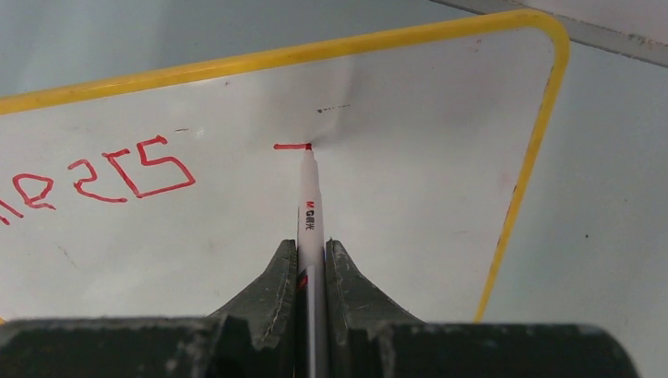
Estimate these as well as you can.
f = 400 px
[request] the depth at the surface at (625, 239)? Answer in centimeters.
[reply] Maybe 39.2cm.
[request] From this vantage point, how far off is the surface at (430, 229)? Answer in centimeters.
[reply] Looks like 24.5cm.
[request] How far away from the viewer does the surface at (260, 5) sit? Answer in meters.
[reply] Looks like 0.414m.
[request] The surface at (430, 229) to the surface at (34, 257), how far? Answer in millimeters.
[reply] I get 234mm.
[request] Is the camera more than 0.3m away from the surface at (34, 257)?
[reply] No.
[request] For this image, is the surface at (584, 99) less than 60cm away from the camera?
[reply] Yes.
